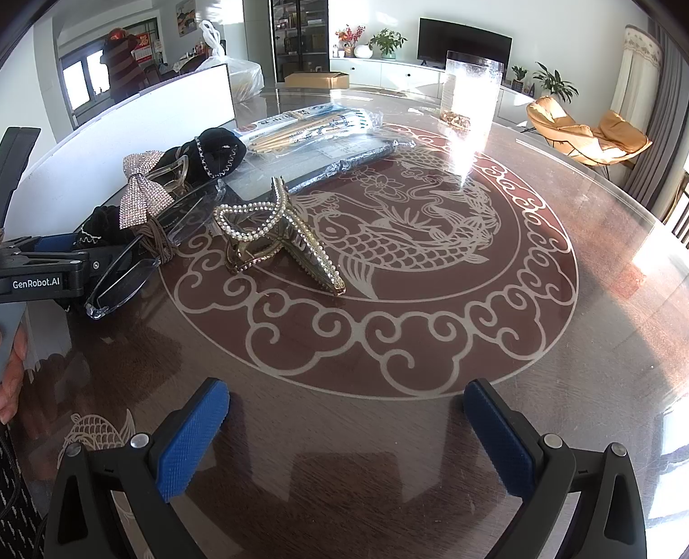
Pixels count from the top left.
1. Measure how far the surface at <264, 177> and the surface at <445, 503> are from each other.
~9.2 in
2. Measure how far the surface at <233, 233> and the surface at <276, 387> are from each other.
~3.0 in
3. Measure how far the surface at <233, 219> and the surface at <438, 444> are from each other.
~6.1 in
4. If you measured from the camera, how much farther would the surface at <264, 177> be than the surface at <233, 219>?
~2.1 in
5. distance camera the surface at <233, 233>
~5.1 in
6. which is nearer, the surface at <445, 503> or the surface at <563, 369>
the surface at <445, 503>
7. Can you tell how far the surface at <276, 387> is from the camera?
~4.4 in
